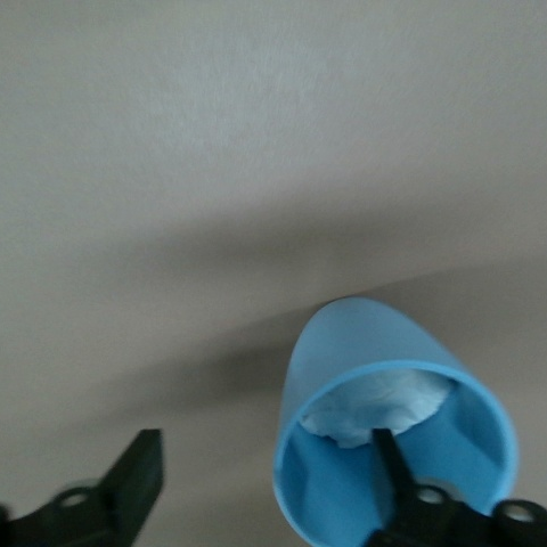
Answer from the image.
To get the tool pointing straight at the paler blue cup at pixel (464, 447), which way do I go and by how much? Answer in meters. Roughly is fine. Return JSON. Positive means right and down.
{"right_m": 0.08, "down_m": 0.01}
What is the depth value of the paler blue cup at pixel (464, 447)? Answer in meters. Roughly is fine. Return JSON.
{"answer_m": 0.18}
